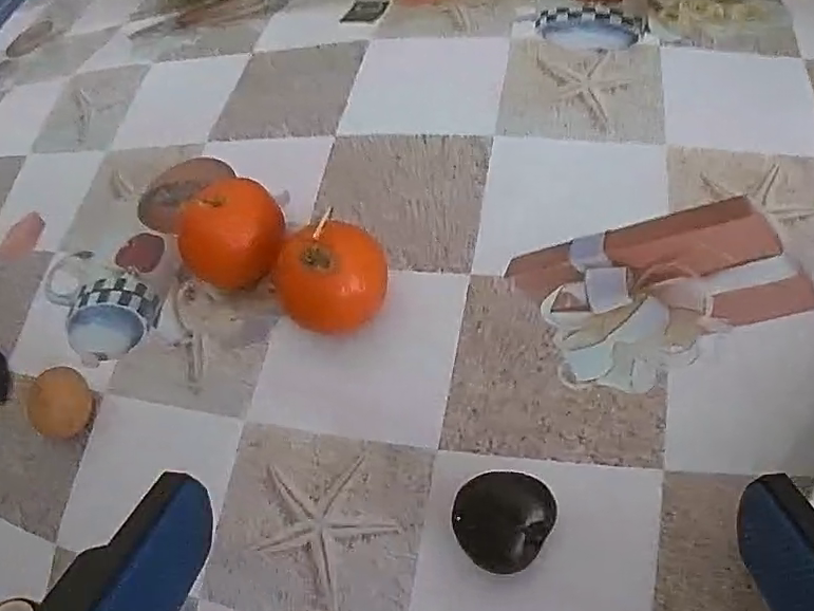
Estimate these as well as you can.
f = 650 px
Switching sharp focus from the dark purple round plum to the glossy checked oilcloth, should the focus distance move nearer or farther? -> Farther
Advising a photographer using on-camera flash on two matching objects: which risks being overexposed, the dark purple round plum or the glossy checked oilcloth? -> The dark purple round plum
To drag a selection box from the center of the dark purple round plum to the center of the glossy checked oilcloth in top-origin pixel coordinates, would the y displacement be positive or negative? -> Negative
